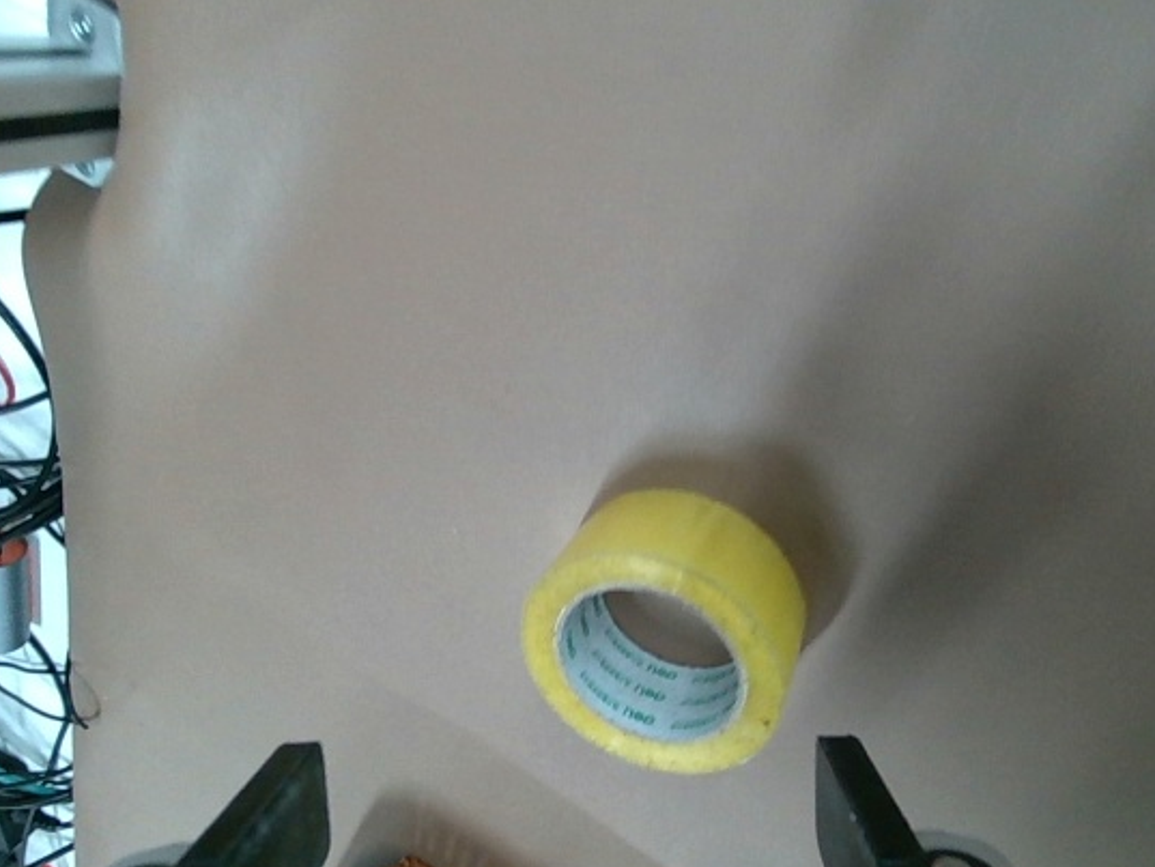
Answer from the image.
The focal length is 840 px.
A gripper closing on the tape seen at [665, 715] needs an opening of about 102 millimetres.
